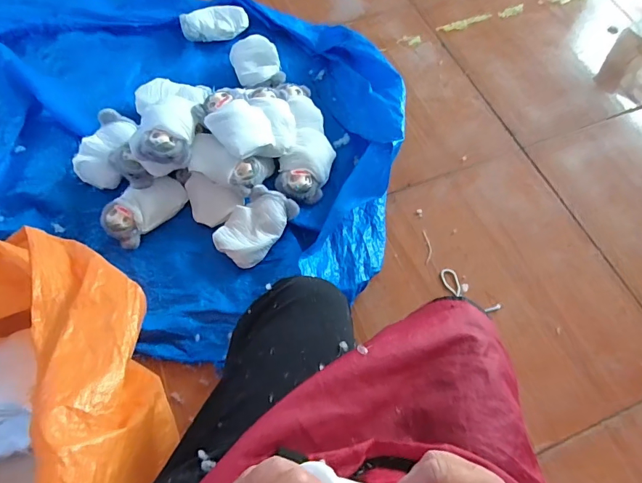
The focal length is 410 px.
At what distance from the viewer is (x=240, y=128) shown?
87.6 centimetres

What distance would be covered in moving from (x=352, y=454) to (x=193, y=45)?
3.700 feet

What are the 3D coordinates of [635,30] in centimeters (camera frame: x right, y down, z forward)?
(91.9, -61.5, 120.3)

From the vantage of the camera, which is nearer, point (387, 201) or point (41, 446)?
point (41, 446)

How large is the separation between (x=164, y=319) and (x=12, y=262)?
11.12 inches

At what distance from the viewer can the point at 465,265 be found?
89.8 cm

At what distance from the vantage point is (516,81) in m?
1.163

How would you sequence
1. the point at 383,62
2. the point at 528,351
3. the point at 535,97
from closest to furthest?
the point at 528,351 < the point at 383,62 < the point at 535,97

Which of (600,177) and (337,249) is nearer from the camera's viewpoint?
(337,249)

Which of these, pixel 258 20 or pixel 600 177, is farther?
pixel 258 20

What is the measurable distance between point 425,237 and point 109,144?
75.1 cm

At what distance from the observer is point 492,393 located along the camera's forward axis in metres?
0.480

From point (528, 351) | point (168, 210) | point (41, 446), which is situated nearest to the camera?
point (41, 446)

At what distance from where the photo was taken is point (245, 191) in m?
0.881

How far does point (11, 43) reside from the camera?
1.107 m

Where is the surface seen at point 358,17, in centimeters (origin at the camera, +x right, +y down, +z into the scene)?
(11.0, -66.0, 121.5)

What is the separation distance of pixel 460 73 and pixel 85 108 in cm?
98.9

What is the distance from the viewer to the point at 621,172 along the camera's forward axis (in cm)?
97.7

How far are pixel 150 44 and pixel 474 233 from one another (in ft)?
3.268

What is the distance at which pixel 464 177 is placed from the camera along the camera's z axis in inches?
39.79

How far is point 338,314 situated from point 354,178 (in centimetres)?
45.2

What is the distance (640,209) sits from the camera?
957mm

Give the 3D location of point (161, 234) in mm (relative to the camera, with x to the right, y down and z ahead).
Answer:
(-352, -15, 907)
